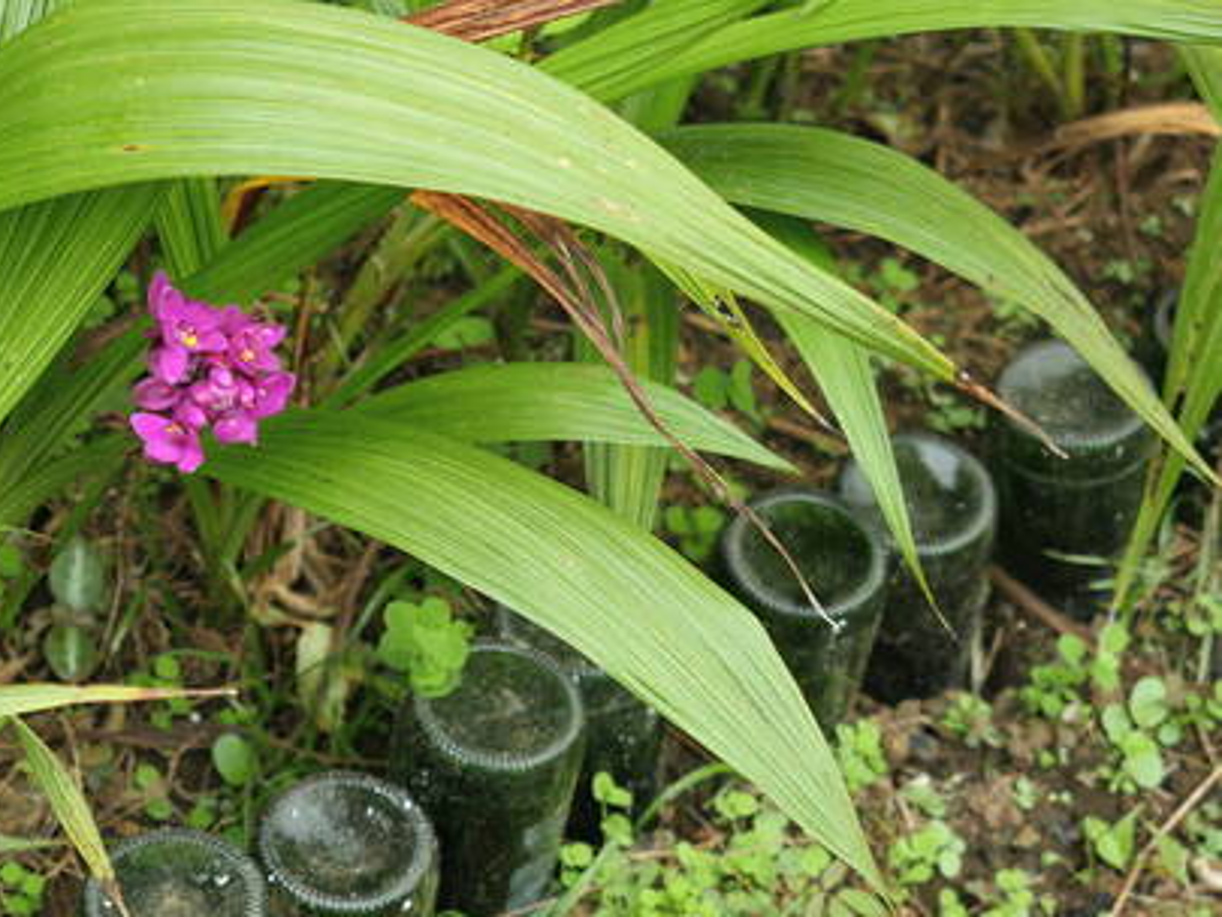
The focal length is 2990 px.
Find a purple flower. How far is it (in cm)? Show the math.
Location: (206, 378)
Opposite edges: (179, 469), (227, 306)
Apparent size = √((227 - 179)² + (469 - 306)²) = 170 px
Real size ≈ 7.1 cm
Distance from the camera = focal length × real size / apparent size = 2990 × 7.1 / 170 = 124.9 cm
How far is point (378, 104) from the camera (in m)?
1.09
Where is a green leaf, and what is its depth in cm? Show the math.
Location: (565, 586)
Opposite edges: (282, 417), (879, 876)
Apparent size = √((879 - 282)² + (876 - 417)²) = 753 px
Real size ≈ 31.0 cm
Distance from the camera = focal length × real size / apparent size = 2990 × 31.0 / 753 = 123.1 cm
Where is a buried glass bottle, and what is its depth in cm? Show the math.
Location: (942, 556)
Opposite edges: (921, 695), (939, 438)
Apparent size = √((939 - 921)² + (695 - 438)²) = 258 px
Real size ≈ 13.7 cm
Distance from the camera = focal length × real size / apparent size = 2990 × 13.7 / 258 = 158.8 cm
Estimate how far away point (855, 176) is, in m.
1.37
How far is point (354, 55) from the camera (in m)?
1.10
